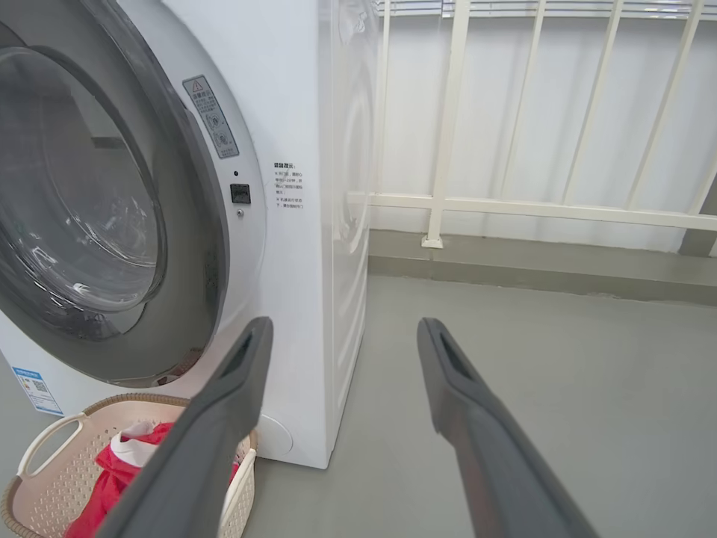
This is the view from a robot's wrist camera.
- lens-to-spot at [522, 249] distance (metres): 1.4
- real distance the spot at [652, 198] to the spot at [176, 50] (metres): 1.5
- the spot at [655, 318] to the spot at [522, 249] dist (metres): 0.4
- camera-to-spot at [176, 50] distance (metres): 0.4
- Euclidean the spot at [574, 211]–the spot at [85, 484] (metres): 1.5
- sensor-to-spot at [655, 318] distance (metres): 1.1
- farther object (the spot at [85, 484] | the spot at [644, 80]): spot at [644, 80]
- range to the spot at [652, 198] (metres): 1.3
